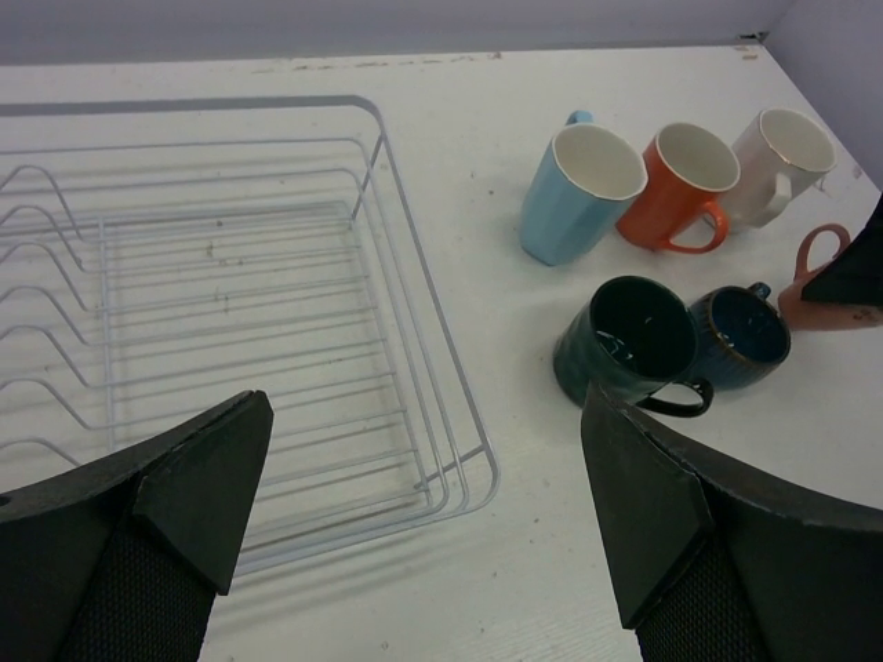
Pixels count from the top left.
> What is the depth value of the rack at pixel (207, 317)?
Approximately 41.3 centimeters
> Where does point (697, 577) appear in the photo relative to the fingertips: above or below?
Below
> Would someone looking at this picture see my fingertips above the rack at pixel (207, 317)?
No
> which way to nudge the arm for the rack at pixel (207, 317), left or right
Left
